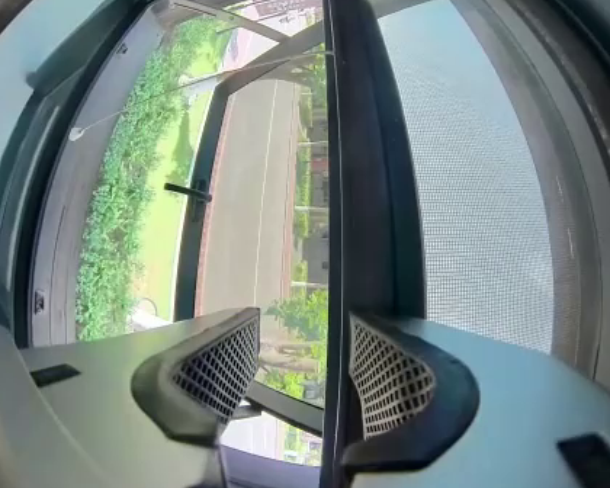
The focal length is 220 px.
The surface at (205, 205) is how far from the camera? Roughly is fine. 21 in
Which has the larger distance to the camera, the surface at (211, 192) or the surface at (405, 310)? The surface at (211, 192)
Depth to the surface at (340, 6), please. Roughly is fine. 5 in
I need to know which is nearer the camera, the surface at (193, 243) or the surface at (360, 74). The surface at (360, 74)
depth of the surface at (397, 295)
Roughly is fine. 4 in
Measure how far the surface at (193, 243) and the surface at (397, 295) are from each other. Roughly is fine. 21 in
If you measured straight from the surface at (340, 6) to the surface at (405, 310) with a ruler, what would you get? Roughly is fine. 9 in
